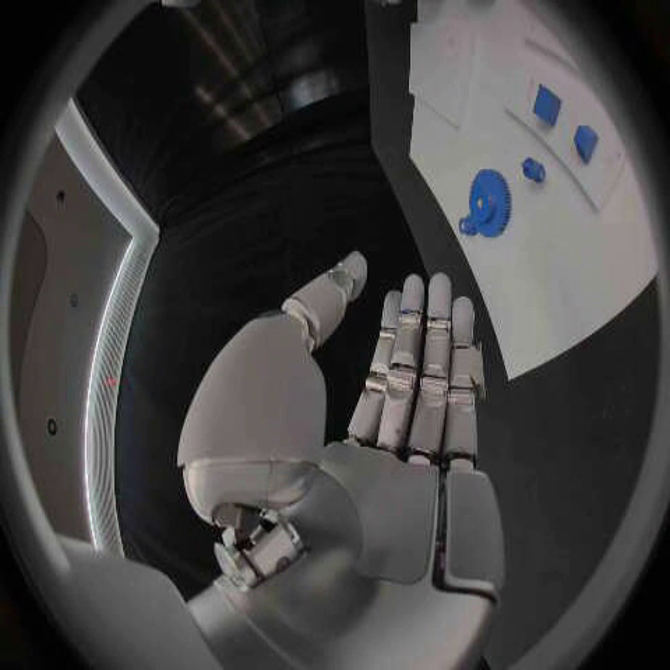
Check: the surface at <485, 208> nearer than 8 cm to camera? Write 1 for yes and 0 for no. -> 0
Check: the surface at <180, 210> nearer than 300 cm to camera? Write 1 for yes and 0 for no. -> 1
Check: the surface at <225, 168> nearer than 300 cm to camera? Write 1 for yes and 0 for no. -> 1
